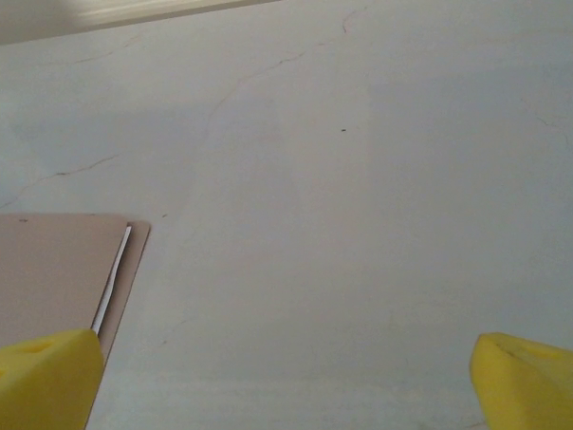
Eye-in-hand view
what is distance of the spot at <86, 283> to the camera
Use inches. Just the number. 7.7
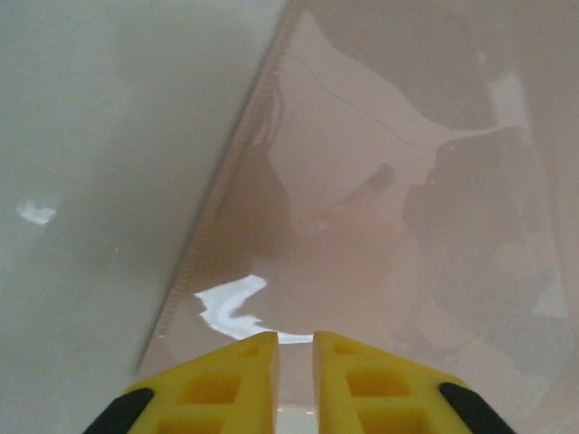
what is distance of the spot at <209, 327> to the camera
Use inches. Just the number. 4.5
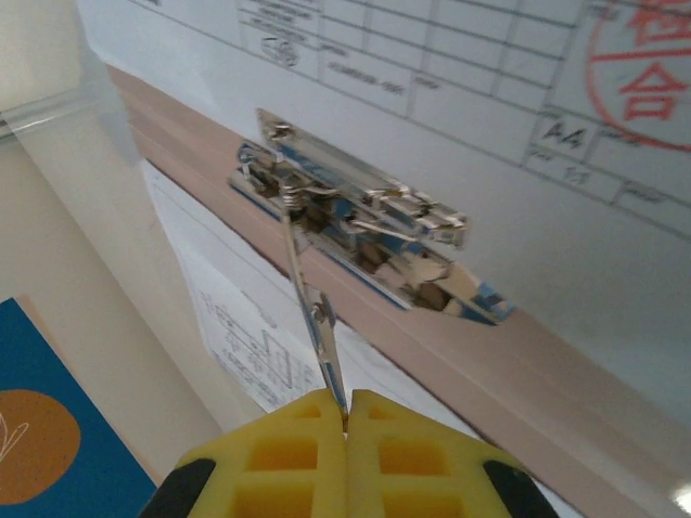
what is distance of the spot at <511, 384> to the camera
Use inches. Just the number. 4.2
